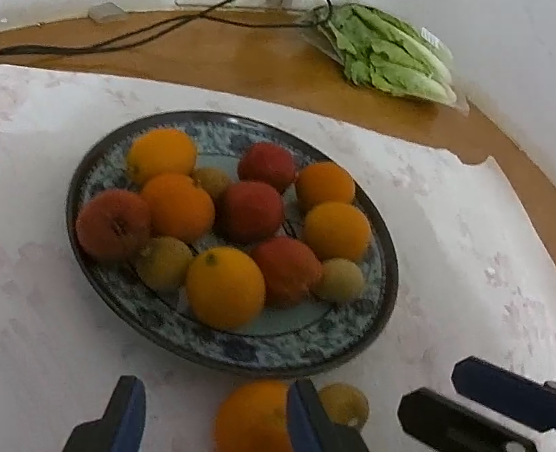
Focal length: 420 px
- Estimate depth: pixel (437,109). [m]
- Roughly 0.52 m.
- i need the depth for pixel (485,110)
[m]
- Roughly 0.63 m.
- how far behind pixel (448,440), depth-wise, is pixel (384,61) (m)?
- Roughly 0.35 m.
